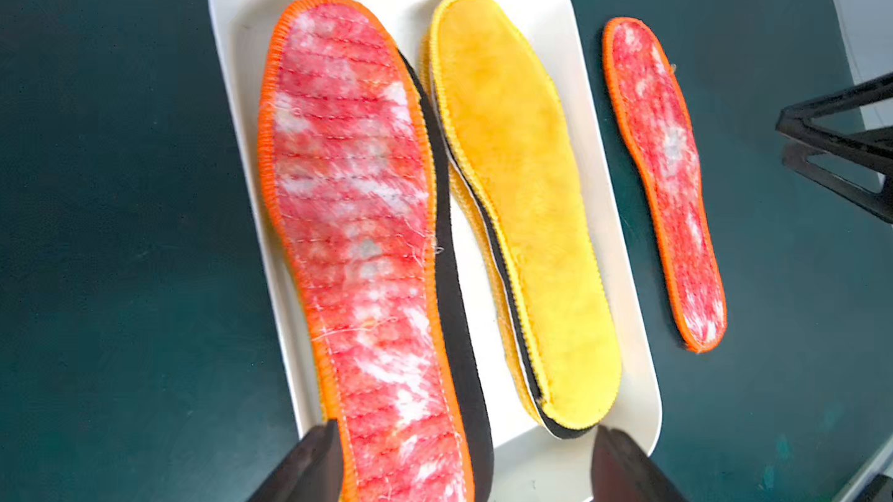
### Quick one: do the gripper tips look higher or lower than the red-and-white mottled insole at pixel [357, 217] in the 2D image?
Lower.

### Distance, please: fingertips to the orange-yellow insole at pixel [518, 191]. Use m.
0.143 metres.

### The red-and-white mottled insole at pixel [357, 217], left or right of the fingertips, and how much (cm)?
Left 4.8 centimetres.

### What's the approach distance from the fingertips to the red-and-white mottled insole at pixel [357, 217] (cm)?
9.6 centimetres.

